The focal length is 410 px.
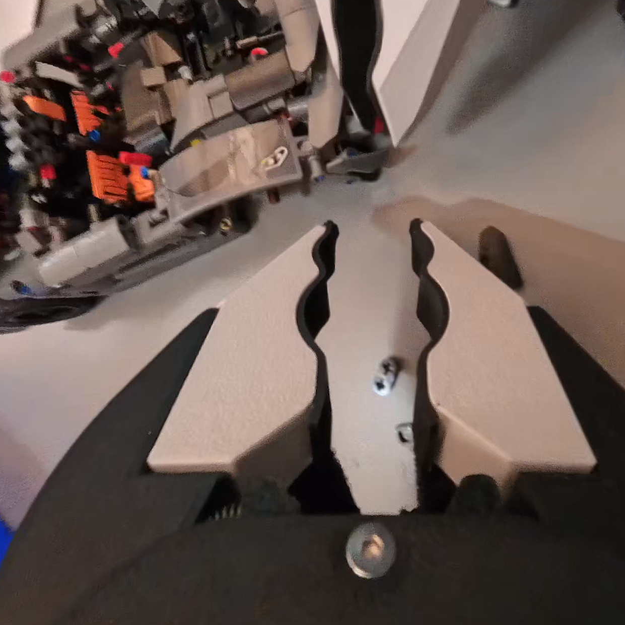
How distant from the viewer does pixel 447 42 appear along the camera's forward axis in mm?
87

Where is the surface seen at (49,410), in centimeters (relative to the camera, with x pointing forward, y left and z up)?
(29.1, 15.8, -5.6)

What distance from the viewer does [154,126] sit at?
168mm

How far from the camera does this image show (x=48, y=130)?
19.3cm

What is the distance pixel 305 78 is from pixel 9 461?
31.5 centimetres

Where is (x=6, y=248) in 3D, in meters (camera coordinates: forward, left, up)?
(0.207, 0.135, 0.032)

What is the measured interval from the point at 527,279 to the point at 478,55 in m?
0.088

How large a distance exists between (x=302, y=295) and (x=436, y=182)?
0.087 metres

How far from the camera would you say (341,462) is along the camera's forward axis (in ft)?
0.601

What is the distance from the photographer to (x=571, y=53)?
120 millimetres

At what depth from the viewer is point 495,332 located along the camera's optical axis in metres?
0.082

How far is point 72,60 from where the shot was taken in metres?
0.196

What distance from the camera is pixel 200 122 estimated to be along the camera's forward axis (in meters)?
0.145

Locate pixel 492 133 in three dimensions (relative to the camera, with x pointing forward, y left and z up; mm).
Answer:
(137, -69, 68)

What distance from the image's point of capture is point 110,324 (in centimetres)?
25.8
